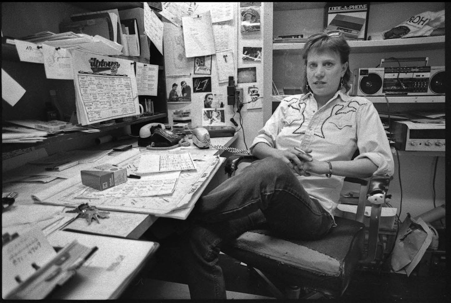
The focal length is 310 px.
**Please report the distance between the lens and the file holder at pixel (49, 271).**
61.8 cm

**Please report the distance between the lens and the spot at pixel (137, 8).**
174.6 cm

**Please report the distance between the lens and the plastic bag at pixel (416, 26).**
172.0 cm

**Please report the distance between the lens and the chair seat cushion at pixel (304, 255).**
103.2 cm

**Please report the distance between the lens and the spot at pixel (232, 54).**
197.9 cm

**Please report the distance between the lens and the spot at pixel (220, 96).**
205.8 cm

